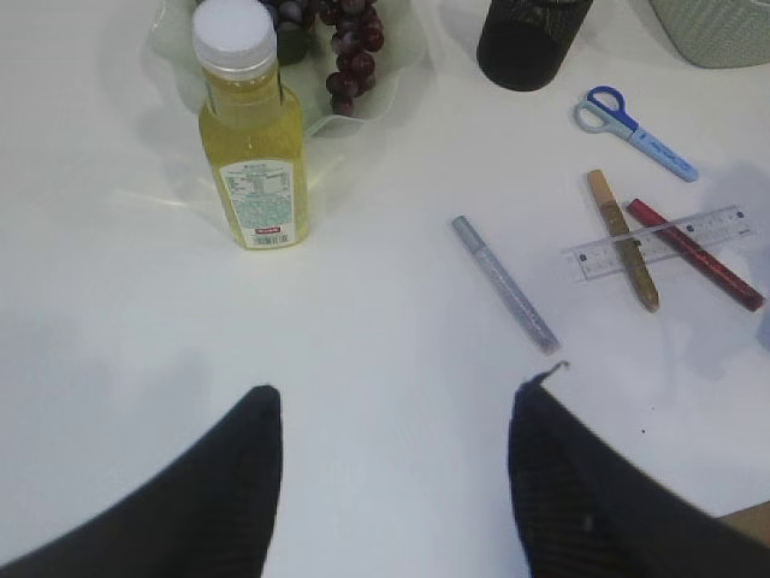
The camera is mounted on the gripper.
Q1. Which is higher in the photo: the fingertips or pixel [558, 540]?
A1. The fingertips.

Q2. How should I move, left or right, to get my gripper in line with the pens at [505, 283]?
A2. Right.

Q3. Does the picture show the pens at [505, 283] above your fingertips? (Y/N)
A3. Y.

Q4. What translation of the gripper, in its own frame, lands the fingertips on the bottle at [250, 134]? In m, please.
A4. Left by 0.079 meters / up by 0.024 meters / forward by 0.235 meters.

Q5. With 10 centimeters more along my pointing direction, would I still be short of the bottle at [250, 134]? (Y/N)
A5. Y.

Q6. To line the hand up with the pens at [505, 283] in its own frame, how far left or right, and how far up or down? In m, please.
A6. Right by 0.089 meters / down by 0.102 meters.

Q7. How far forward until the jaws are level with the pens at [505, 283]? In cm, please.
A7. Approximately 32.5 centimeters.

